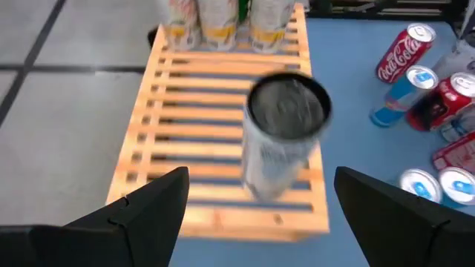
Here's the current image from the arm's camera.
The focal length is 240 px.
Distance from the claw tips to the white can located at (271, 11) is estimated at 10.3 inches.
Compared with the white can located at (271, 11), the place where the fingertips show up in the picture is lower.
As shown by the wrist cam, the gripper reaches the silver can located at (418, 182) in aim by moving down.
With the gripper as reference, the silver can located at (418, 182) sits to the right.
